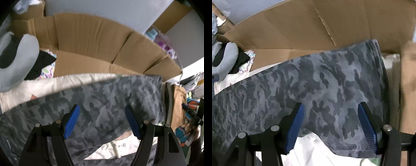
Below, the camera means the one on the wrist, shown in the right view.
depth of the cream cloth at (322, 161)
28 centimeters.
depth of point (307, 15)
29 centimeters.
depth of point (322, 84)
35 centimeters.
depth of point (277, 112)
40 centimeters.
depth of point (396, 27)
21 centimeters.
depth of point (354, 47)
31 centimeters.
